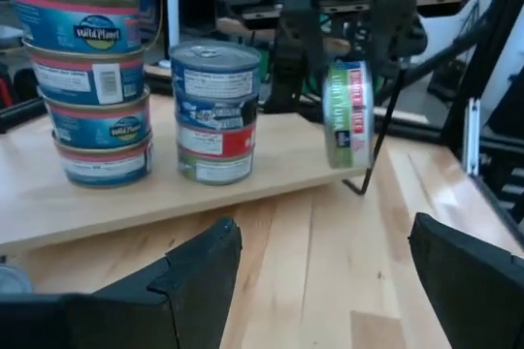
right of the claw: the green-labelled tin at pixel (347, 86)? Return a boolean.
true
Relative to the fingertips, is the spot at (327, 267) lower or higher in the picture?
In the picture, the spot at (327, 267) appears lower than the fingertips.
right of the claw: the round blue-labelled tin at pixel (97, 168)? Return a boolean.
false
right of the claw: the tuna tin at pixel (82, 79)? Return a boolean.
false
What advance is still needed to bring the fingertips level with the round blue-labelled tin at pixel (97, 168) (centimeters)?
I'd say 16.9 cm.
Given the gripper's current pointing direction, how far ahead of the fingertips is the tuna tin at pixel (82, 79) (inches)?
Looks like 5.8 in.
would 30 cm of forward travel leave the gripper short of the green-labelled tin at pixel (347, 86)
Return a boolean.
false
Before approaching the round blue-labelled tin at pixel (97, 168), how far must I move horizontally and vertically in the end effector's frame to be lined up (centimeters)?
The gripper should go 18.9 cm to the left and 3.2 cm down.
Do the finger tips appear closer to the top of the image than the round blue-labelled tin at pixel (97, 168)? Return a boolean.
False.
